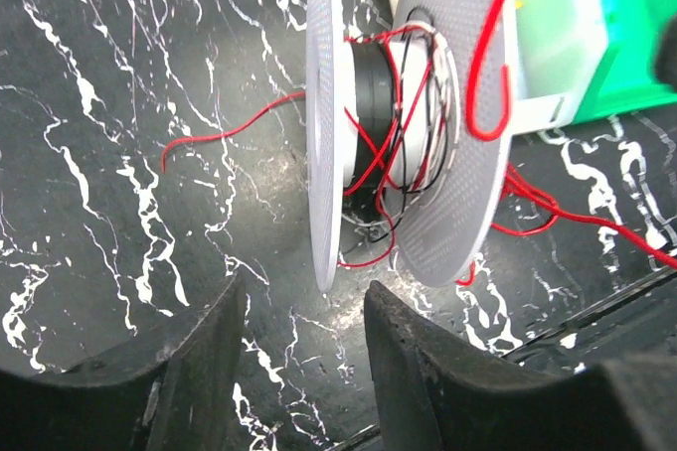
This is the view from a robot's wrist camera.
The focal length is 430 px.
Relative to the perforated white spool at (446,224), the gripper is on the left.
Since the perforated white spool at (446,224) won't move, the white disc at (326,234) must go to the right in the image to meet it.
